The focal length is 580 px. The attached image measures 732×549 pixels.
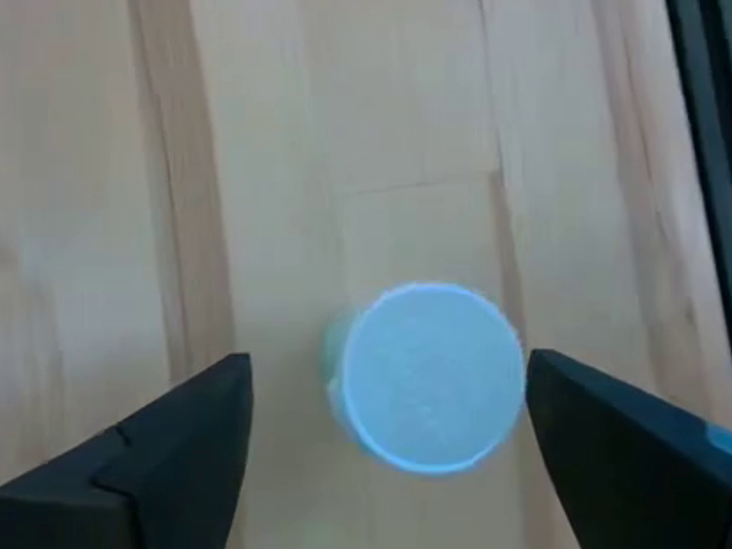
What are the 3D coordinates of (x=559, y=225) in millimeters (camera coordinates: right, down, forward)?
(49, -12, 147)

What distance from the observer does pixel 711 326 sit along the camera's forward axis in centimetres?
15.3

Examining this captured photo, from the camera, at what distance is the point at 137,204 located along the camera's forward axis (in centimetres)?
13.0

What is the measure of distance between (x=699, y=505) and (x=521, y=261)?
0.086 metres

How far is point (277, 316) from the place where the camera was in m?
0.134

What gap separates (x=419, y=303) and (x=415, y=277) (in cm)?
6.2

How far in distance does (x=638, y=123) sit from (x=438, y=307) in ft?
0.350

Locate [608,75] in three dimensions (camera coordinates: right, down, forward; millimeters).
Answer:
(63, -52, 153)

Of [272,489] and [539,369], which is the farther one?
[272,489]

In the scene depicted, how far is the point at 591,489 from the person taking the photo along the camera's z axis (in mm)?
86

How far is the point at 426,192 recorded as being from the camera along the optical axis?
0.142 metres

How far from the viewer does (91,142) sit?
0.130 meters

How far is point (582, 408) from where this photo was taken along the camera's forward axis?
0.285ft

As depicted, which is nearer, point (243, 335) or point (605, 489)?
point (605, 489)

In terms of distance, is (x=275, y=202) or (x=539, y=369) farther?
(x=275, y=202)

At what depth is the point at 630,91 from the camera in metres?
0.154

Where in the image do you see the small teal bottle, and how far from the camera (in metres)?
[424, 379], 0.076 metres

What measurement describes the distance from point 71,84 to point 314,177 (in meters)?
0.061
